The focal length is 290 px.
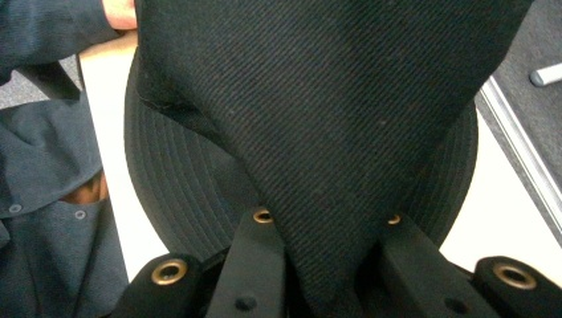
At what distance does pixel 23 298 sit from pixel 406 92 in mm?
510

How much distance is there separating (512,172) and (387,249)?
1.700 feet

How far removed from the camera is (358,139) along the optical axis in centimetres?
6.2

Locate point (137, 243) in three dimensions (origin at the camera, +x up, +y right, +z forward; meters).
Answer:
(-0.121, -0.204, 0.409)

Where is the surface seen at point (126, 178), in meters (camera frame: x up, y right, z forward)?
(-0.030, -0.233, 0.434)

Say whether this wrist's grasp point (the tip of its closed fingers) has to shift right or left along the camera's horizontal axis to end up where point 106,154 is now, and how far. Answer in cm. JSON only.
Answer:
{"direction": "left", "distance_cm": 27.9}

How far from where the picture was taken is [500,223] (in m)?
0.434

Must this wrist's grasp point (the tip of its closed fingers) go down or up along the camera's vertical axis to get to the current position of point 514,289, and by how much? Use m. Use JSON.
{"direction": "down", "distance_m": 0.019}

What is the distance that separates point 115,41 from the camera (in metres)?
0.496

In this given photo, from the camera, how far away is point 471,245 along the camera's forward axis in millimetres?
424

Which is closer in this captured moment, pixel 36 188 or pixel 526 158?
pixel 36 188

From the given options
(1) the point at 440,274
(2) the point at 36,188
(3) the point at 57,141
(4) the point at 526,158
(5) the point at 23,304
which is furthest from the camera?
(4) the point at 526,158

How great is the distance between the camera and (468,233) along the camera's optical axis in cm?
42.8

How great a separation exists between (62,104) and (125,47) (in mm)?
151

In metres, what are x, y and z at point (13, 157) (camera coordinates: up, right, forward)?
(0.002, -0.381, 0.409)

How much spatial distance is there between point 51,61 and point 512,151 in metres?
1.460

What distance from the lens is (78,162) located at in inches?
18.04

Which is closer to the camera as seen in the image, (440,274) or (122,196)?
(440,274)

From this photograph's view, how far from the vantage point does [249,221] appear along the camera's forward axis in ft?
0.267

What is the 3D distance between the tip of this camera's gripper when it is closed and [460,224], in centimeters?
42.5

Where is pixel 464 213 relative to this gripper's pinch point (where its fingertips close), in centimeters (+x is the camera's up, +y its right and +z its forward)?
(-7.8, 27.2, 32.5)

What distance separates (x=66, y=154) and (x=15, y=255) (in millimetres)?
156

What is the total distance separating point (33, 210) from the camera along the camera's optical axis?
0.396m

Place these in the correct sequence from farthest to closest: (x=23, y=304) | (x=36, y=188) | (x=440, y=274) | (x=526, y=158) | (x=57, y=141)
(x=526, y=158)
(x=57, y=141)
(x=36, y=188)
(x=23, y=304)
(x=440, y=274)

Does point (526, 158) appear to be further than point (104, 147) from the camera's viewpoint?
Yes

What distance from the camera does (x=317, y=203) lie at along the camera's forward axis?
63mm

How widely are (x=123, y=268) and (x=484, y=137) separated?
2.005 ft
